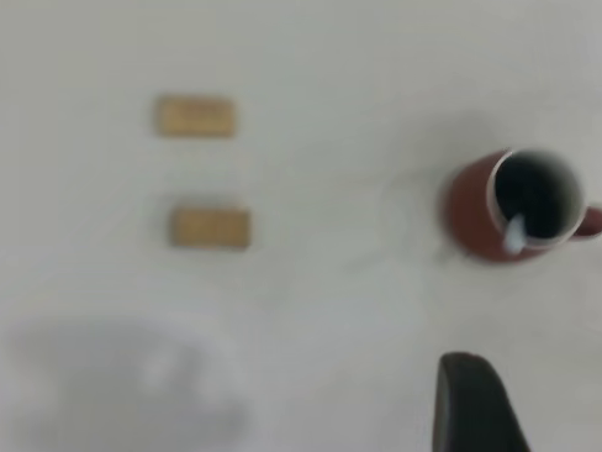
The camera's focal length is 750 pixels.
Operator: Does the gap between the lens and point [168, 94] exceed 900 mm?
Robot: nope
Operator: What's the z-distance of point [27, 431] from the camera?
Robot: 565 mm
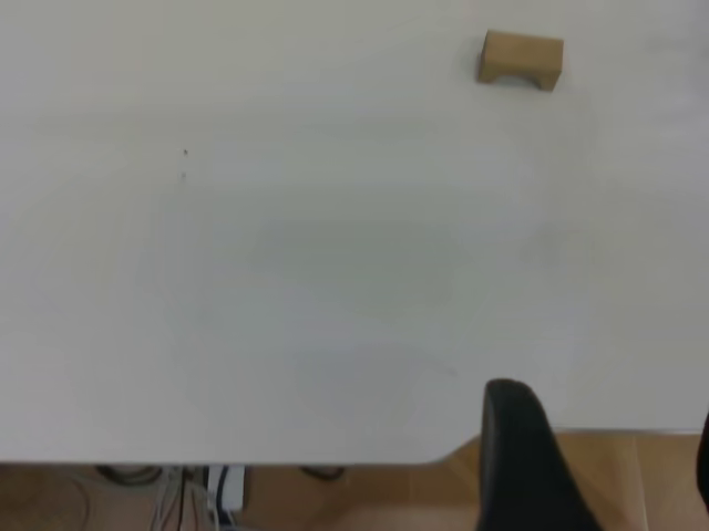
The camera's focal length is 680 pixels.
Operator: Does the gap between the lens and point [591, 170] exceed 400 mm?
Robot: yep
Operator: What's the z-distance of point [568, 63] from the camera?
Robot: 563 mm
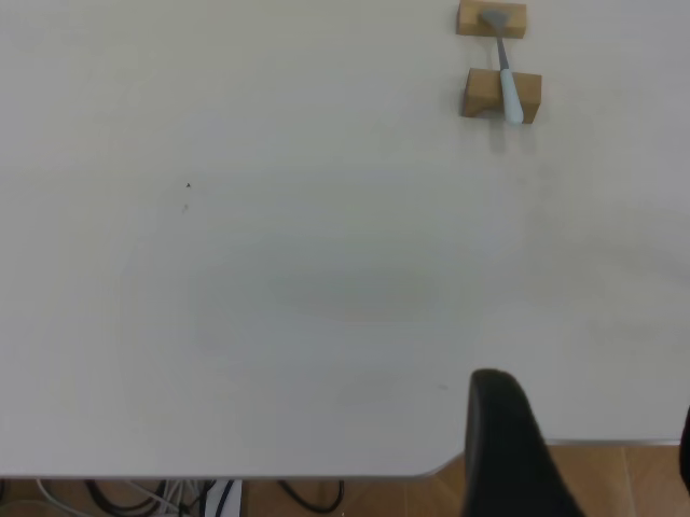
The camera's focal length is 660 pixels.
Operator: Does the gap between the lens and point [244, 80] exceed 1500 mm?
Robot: nope
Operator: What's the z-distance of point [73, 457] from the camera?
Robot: 460 mm
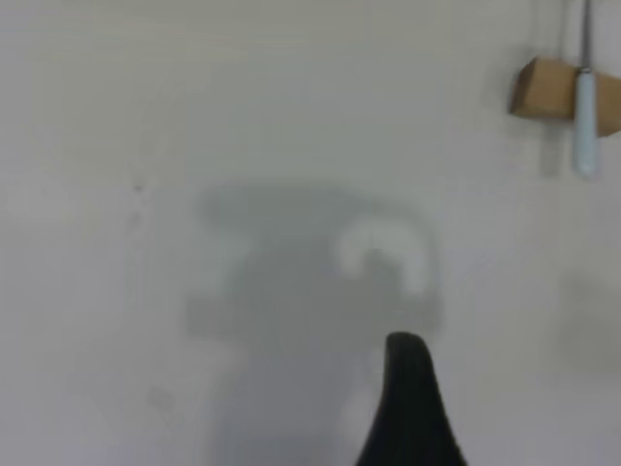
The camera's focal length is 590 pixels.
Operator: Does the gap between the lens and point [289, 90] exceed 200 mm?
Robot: yep
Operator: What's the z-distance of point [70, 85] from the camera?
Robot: 397 mm
